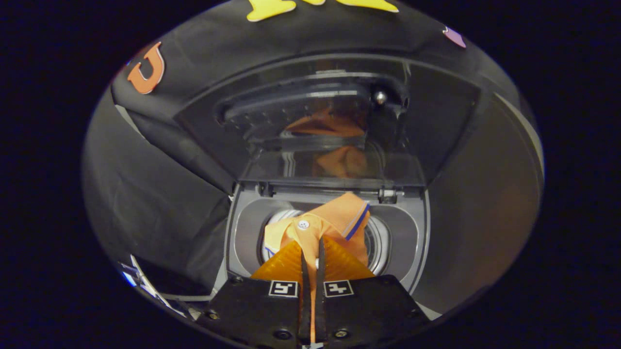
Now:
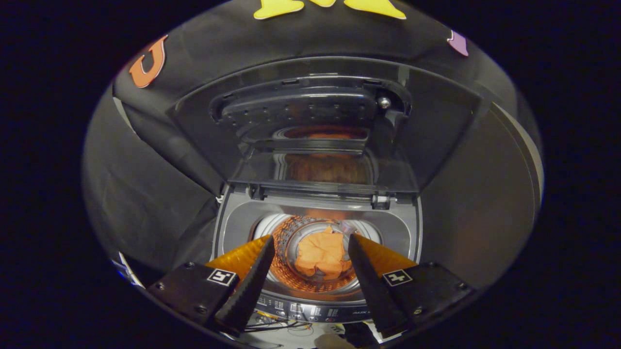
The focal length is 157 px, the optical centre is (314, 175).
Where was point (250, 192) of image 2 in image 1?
[259, 190]
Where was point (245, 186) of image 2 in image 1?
[254, 184]
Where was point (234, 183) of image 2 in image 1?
[244, 182]
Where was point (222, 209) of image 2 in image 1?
[234, 207]
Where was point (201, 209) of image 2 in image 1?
[214, 208]
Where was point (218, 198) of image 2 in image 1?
[231, 197]
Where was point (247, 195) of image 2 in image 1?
[256, 193]
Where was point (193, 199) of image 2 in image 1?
[205, 200]
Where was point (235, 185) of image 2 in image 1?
[245, 183]
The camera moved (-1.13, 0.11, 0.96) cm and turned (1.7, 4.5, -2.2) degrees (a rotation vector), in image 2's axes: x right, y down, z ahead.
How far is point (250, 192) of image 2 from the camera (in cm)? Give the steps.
Match in image 1: (259, 190)
Lens distortion: small
Corrected for the turn = (259, 190) rotated by (-1.7, -4.5, 2.2) degrees = (244, 193)
Parallax in x = 244 − 250 = -6 px, too small to triangulate
Depth by eye ≈ 25.2 cm
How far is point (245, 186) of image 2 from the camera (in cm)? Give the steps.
Match in image 1: (254, 184)
Lens distortion: small
Corrected for the turn = (254, 184) rotated by (-1.7, -4.5, 2.2) degrees = (239, 186)
Parallax in x = 239 − 245 = -6 px, too small to triangulate
Depth by eye ≈ 26.3 cm
